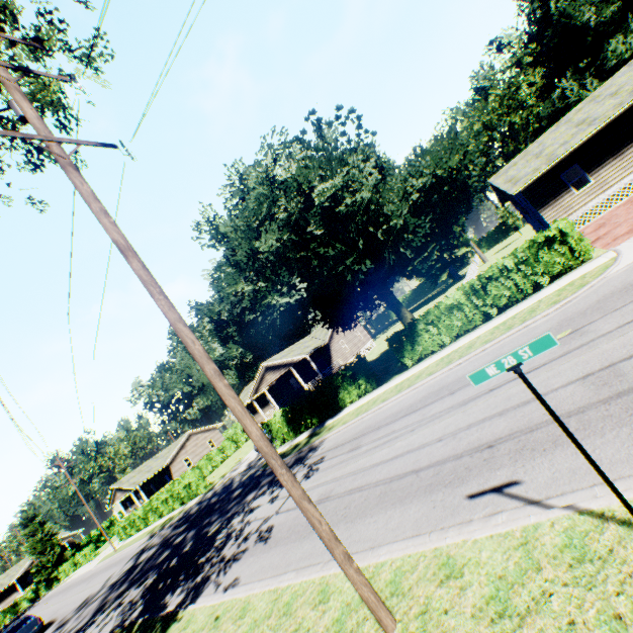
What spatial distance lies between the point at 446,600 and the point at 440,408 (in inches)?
257

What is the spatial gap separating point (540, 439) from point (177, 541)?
20825 millimetres

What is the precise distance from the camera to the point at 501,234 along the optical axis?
63.7 metres

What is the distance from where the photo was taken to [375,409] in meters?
15.2

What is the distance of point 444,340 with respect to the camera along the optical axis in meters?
16.6

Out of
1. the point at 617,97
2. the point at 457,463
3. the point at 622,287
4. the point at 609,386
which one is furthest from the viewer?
the point at 617,97

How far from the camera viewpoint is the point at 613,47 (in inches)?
1480

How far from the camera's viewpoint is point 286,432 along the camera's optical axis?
23452mm

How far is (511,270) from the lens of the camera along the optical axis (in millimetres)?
14733

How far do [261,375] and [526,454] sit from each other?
32.6 metres

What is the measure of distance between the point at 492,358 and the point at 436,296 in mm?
41560

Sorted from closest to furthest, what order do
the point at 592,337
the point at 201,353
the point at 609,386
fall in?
1. the point at 201,353
2. the point at 609,386
3. the point at 592,337

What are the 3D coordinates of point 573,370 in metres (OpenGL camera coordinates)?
(5.67, -1.19, -7.12)

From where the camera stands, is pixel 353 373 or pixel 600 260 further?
pixel 353 373

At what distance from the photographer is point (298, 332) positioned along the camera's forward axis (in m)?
69.3

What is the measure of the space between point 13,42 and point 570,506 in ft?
40.0

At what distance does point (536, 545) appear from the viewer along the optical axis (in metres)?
4.05

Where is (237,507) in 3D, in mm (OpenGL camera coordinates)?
(-4084, -9776, -16594)

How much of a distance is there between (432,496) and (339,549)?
9.63 ft

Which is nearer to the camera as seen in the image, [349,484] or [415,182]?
[349,484]

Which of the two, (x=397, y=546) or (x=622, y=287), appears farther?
(x=622, y=287)

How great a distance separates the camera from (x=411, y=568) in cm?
508

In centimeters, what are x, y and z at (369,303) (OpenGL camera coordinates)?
(378, 92, -2313)
